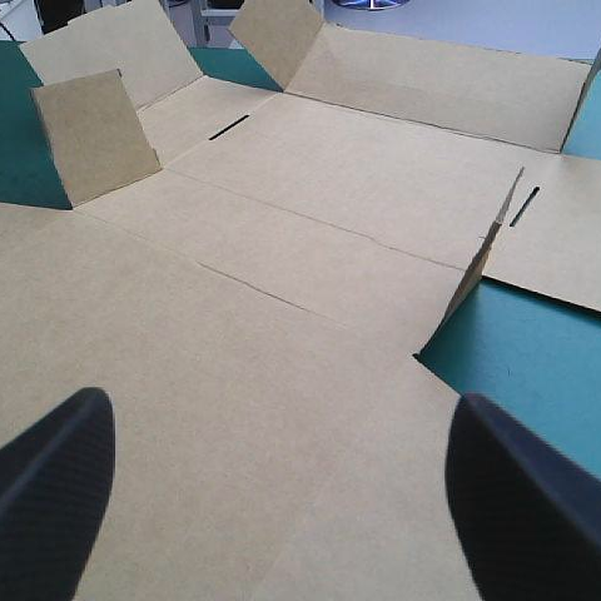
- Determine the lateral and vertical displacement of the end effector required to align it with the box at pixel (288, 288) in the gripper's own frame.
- right 0.008 m; down 0.078 m
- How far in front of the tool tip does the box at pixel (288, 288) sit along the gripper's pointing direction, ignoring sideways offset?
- 0.266 m
